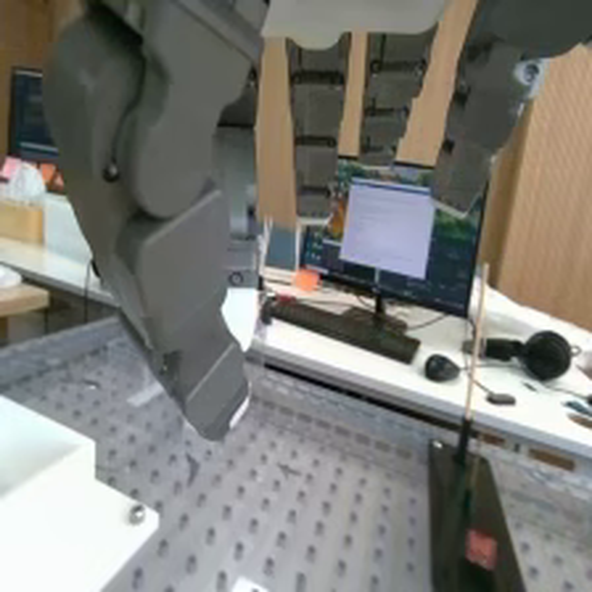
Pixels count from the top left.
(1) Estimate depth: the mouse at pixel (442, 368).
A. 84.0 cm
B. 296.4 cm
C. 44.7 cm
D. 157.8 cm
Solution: A
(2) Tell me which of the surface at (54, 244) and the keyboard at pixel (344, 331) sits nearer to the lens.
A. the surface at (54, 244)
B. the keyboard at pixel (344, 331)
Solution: B
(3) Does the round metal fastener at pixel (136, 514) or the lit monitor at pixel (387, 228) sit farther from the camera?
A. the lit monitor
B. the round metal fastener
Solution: A
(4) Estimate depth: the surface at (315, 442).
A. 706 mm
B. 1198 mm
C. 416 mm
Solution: C
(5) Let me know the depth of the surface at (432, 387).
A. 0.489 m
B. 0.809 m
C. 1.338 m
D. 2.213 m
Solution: B
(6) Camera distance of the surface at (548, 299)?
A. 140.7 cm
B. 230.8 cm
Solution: B
